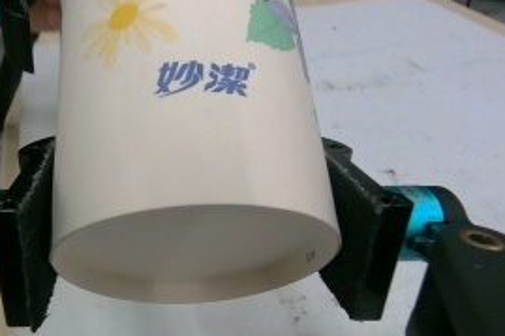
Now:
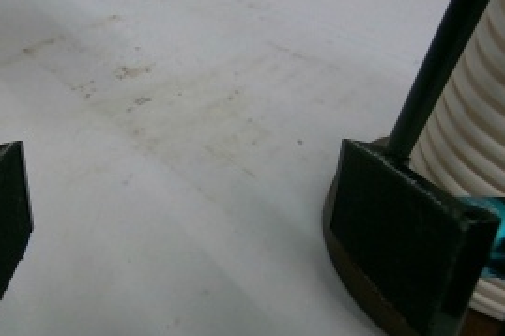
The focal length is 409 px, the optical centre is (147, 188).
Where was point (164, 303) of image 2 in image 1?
out of view
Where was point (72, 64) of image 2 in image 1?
hidden
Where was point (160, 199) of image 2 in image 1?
out of view
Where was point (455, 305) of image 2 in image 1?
on the gripper
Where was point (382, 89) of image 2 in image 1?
out of view
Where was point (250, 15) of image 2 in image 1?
out of view
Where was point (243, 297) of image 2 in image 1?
out of view
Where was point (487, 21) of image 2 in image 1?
out of view
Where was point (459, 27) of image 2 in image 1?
out of view
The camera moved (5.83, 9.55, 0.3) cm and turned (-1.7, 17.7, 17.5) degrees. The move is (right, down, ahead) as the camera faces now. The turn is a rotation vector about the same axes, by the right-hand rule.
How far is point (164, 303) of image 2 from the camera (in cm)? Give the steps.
Match in image 1: out of view, so can't triangulate
Depth ≈ 13.8 cm
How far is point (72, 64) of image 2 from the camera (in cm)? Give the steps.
Match in image 1: hidden, so can't triangulate
Depth ≈ 24.9 cm
